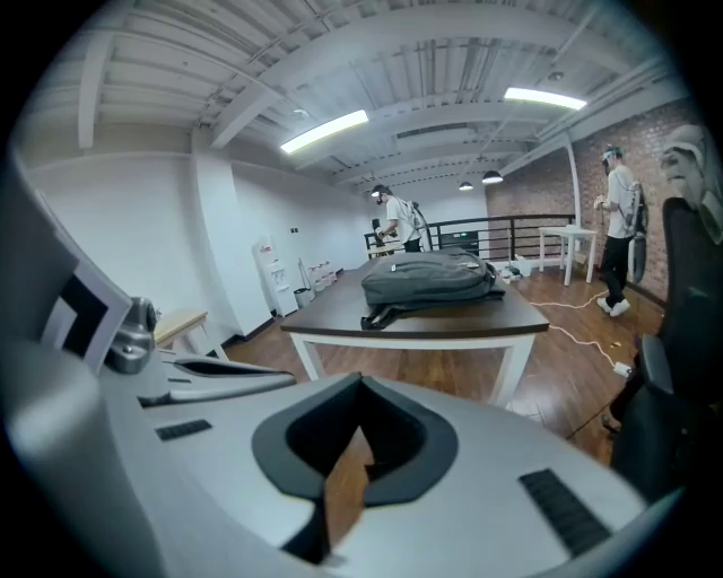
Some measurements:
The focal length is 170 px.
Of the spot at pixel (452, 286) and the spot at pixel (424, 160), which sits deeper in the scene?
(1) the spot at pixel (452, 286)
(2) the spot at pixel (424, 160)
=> (2) the spot at pixel (424, 160)
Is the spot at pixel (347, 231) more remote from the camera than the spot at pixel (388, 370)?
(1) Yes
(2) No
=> (1) Yes
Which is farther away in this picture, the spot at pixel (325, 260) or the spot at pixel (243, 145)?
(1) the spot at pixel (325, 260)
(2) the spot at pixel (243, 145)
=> (1) the spot at pixel (325, 260)
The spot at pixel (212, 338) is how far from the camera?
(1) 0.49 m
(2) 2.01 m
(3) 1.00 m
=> (3) 1.00 m
